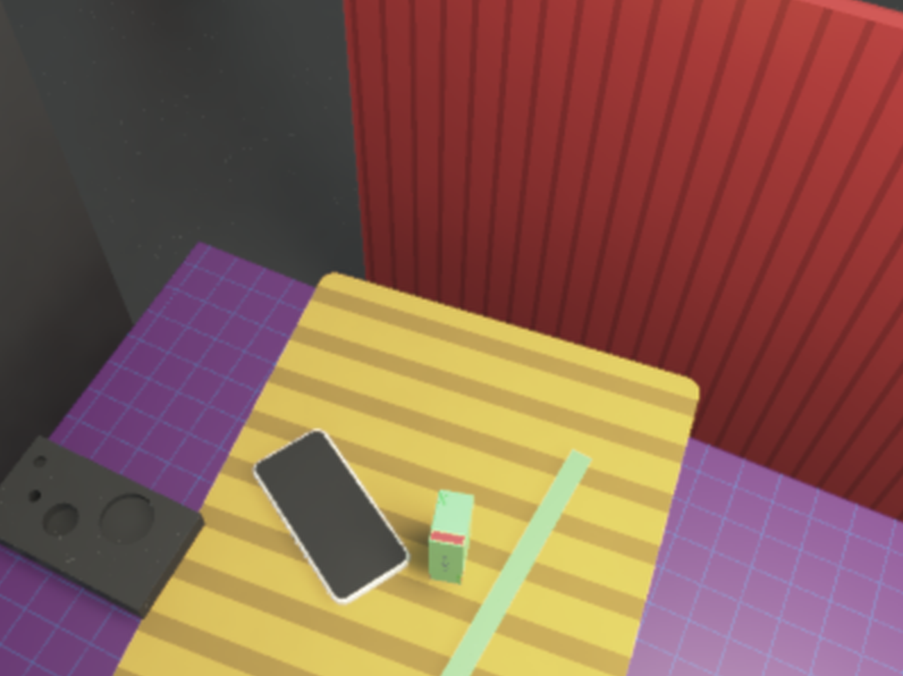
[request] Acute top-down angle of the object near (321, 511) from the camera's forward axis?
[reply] 36°
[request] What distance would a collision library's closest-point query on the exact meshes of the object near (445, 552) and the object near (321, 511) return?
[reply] 0.018 metres
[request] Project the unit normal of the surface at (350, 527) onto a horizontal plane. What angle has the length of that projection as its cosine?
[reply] 90°
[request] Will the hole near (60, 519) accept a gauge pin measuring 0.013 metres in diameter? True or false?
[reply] true
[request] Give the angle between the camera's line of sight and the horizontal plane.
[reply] 57°
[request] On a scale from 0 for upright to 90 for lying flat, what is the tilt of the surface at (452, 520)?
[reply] 90°
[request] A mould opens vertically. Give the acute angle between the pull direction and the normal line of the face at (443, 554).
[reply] 89°
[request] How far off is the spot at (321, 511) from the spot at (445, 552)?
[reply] 0.126 metres
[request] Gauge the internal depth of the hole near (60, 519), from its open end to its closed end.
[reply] 0.013 metres
